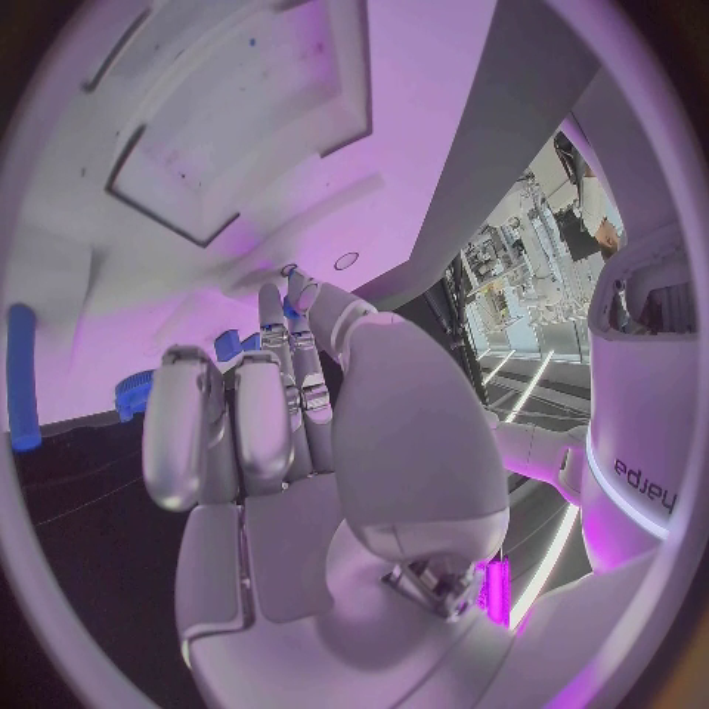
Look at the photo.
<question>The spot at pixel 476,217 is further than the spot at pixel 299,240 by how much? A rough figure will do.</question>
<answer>Roughly 11 cm farther from the camera.</answer>
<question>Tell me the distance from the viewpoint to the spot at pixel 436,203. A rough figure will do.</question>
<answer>That's 15 cm.</answer>
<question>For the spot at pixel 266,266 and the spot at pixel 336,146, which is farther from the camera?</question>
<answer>The spot at pixel 266,266 sits farther back.</answer>
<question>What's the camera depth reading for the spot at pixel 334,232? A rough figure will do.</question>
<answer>About 12 cm.</answer>
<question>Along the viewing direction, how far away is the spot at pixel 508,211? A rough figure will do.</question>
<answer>About 177 cm.</answer>
